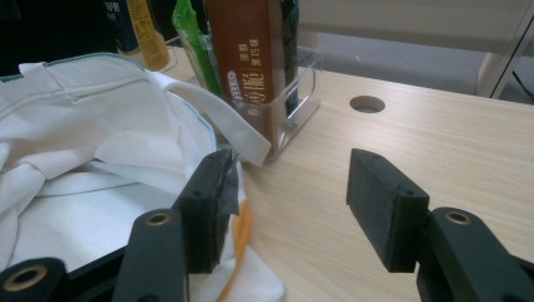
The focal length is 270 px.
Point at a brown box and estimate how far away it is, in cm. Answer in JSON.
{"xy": [246, 20], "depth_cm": 22.7}
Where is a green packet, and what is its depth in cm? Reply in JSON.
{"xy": [195, 40], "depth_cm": 26.4}
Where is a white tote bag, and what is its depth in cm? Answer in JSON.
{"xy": [108, 140], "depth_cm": 33.0}
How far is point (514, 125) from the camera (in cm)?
33.9
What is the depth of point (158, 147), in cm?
32.6
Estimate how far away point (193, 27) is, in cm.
27.1
